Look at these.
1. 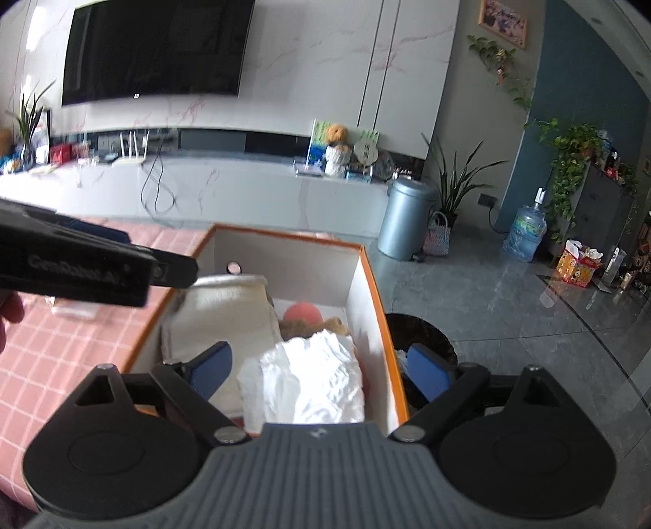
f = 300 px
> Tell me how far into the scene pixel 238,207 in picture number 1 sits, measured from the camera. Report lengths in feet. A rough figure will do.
5 feet
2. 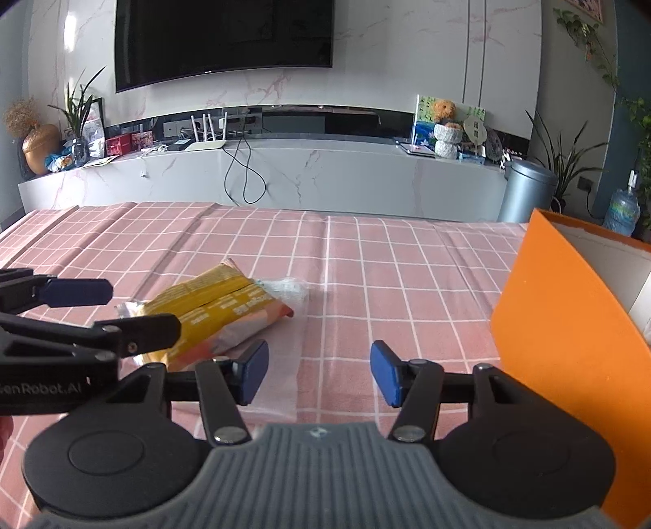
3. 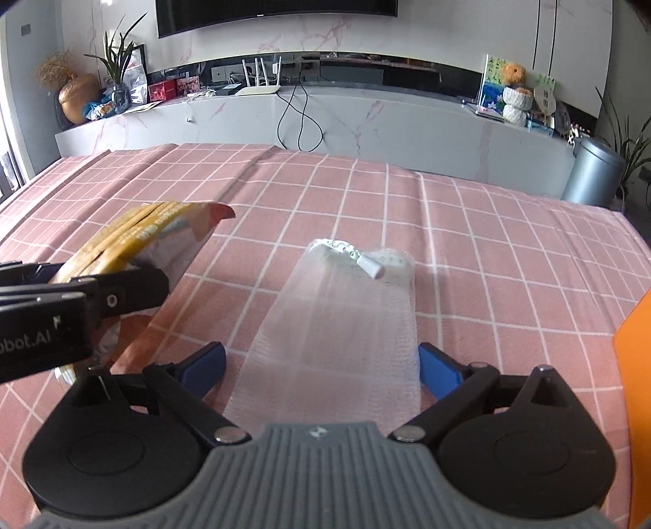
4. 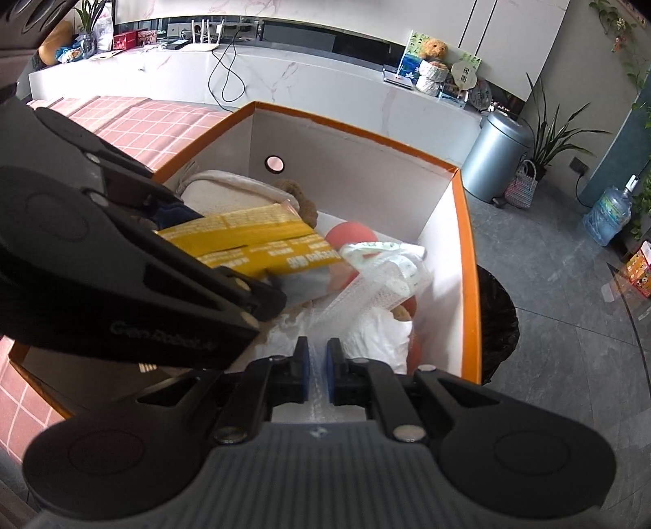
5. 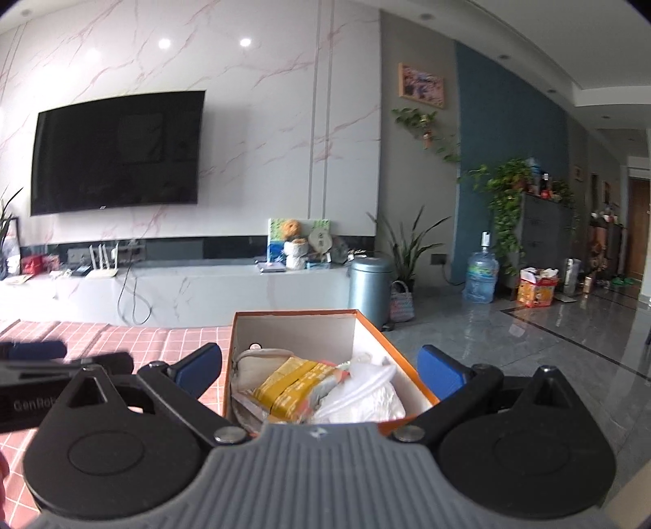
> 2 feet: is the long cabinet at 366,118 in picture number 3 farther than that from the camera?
yes
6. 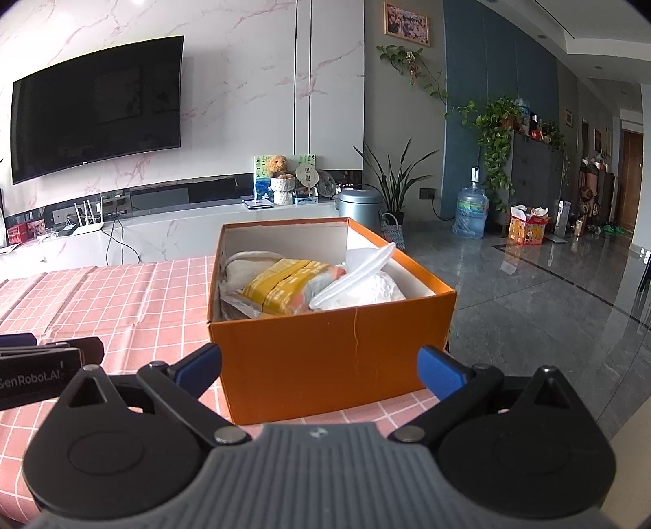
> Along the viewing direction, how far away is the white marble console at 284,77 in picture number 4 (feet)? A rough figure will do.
4 feet
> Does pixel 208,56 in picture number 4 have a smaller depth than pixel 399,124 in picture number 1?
yes
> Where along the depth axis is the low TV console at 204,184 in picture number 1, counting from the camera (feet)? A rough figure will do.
5 feet
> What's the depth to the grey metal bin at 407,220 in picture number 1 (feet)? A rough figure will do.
5 feet
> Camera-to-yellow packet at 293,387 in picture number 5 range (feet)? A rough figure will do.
1 foot
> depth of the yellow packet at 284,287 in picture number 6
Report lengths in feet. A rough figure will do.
1 foot
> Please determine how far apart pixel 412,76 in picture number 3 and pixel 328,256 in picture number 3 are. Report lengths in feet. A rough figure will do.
5 feet
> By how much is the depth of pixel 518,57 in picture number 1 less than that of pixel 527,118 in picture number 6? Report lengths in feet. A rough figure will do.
3 feet
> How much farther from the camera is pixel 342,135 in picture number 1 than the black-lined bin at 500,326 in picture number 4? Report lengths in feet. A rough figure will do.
3 feet
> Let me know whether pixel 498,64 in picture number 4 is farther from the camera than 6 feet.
no
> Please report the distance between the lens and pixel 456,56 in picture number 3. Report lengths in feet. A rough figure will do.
3 feet
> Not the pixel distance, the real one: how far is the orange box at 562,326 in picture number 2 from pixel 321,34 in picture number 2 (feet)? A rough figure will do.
5 feet
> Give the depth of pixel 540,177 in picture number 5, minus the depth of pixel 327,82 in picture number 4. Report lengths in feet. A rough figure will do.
4 feet
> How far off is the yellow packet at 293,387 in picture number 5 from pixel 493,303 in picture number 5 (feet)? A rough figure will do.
8 feet
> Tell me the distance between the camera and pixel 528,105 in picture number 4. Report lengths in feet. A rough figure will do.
4 feet
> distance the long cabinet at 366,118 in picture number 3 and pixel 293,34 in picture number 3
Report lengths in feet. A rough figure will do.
2 feet
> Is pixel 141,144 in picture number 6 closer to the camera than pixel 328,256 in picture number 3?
no
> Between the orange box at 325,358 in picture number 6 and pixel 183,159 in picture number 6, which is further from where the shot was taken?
pixel 183,159 in picture number 6
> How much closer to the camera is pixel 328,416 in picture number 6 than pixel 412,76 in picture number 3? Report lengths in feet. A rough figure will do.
3 feet
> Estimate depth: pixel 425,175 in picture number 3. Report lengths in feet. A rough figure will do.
1 foot
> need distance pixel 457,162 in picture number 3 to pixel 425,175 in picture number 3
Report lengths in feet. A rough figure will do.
3 feet
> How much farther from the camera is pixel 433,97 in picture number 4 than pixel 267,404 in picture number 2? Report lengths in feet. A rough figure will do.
3 feet
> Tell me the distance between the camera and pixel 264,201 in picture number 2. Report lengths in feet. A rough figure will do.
5 feet
